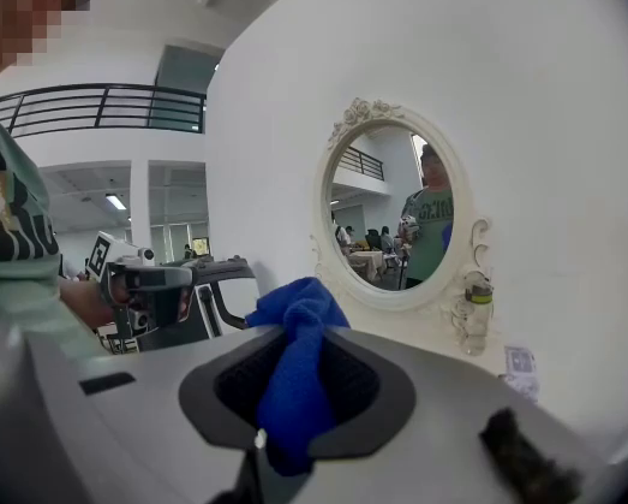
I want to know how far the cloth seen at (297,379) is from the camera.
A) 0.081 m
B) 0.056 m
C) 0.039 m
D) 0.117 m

A

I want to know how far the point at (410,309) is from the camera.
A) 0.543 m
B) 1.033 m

A

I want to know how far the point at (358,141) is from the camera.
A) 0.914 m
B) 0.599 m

B

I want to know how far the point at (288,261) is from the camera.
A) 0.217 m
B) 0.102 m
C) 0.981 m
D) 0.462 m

C

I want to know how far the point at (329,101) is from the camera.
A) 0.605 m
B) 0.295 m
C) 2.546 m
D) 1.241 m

A

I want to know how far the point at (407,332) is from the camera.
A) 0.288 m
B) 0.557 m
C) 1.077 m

B

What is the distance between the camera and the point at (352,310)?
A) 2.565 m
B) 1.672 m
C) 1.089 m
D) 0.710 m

D

